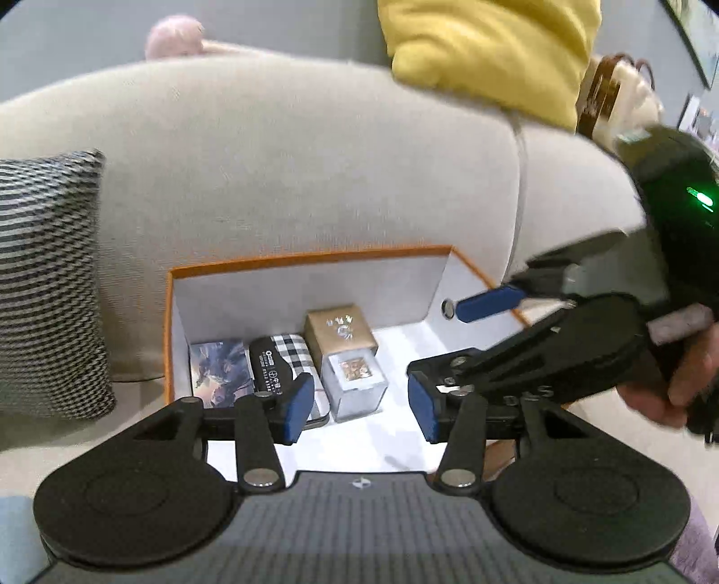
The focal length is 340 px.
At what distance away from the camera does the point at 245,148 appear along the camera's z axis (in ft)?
0.84

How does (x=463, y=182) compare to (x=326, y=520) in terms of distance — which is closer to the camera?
(x=326, y=520)

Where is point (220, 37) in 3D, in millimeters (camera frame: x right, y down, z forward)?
(-182, -335, 304)

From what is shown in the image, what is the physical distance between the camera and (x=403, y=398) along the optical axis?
0.33 m

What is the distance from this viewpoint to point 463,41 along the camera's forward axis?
0.30 metres

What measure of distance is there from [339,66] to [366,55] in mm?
143

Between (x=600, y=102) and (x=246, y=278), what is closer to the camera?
(x=246, y=278)

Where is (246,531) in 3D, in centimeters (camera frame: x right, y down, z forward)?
(-2.0, 4.1, 4.5)

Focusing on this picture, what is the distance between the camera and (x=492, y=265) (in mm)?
440

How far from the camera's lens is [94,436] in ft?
0.71

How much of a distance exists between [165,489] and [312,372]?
26.9 centimetres

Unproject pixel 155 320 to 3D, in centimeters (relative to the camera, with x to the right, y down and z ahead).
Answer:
(-19.8, 2.2, 27.7)

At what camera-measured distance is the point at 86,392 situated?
0.21m

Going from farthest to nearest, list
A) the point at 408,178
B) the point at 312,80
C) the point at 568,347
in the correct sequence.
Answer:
the point at 408,178
the point at 312,80
the point at 568,347

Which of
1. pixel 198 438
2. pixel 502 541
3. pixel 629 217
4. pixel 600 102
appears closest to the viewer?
pixel 502 541

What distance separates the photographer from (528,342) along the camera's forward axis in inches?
5.54

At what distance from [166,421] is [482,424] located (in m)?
0.09

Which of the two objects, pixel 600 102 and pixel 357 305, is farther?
pixel 600 102

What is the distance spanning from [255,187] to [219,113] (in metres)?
0.08

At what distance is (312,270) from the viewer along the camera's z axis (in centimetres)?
30.9

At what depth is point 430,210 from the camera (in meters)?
0.36

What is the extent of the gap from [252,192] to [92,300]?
16.5cm

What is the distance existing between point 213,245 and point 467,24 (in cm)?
38.9
